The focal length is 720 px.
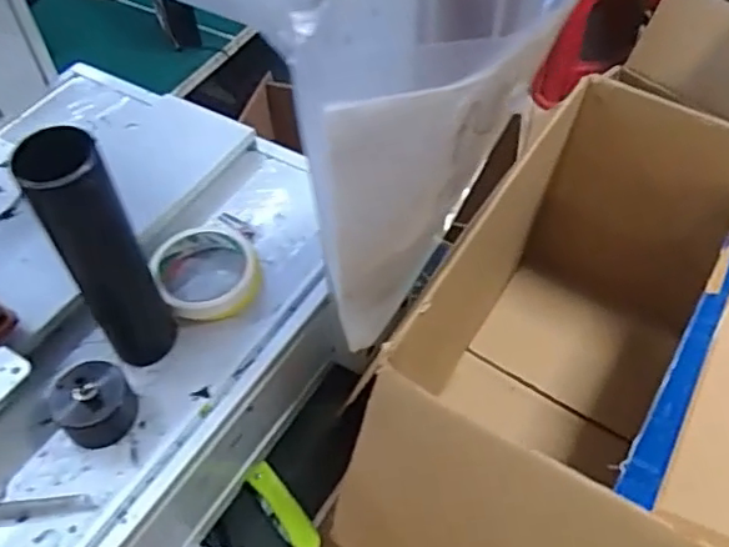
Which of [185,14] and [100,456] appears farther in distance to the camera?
[185,14]

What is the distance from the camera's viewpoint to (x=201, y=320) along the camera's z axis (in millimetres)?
635

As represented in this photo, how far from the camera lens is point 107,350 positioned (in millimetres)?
634

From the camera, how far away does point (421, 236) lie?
57.3cm

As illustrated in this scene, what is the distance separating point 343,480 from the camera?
0.612 m

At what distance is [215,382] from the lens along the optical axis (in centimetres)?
60.0

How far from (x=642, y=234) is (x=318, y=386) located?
0.444 m

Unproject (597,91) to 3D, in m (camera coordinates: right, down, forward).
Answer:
(0.259, -0.202, 0.807)

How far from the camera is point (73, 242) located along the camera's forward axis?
51.0 centimetres

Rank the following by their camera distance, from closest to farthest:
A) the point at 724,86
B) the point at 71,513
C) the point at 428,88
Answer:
the point at 428,88
the point at 71,513
the point at 724,86

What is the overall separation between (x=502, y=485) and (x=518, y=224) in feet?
1.157

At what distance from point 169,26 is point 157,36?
0.036m

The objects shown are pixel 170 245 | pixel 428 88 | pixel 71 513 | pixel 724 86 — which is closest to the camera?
pixel 428 88

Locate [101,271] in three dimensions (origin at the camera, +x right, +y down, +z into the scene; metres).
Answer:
(-0.194, -0.001, 0.535)

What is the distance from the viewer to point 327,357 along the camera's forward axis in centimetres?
73.6

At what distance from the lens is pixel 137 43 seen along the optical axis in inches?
55.18

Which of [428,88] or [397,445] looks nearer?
[428,88]

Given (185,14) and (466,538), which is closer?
(466,538)

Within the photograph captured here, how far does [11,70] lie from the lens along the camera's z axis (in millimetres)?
868

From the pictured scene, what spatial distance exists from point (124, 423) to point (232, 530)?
0.167m

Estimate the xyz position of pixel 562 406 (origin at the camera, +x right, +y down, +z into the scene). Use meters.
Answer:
(0.244, 0.164, 0.895)

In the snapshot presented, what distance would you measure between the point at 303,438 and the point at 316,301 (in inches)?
6.23

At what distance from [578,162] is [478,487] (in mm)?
485
